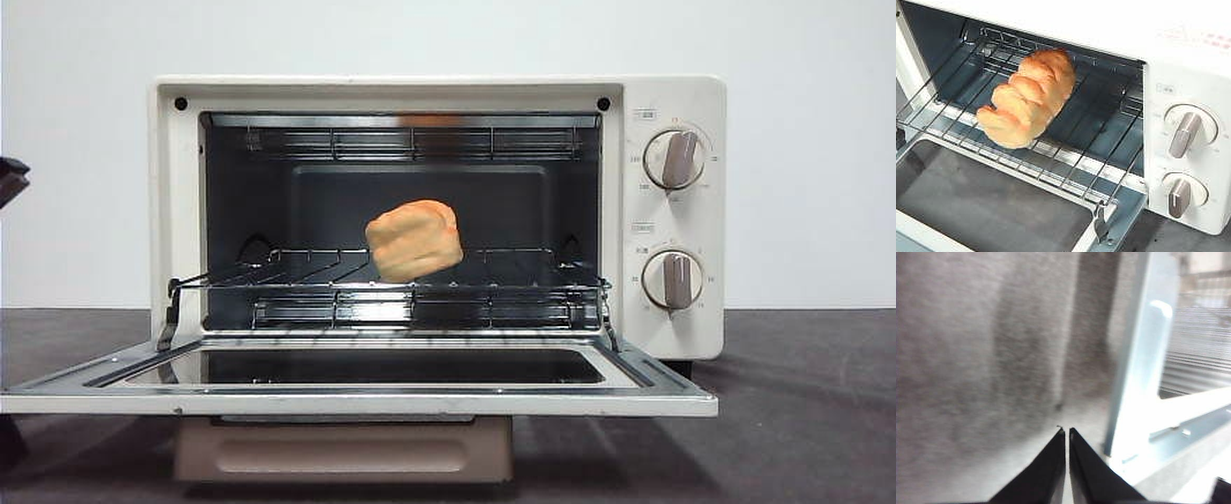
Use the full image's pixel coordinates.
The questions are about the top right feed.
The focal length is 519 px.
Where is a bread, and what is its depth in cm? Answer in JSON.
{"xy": [1027, 97], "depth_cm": 45.1}
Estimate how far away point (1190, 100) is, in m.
0.345
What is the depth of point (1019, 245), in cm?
51.5
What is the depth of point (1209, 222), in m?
0.437
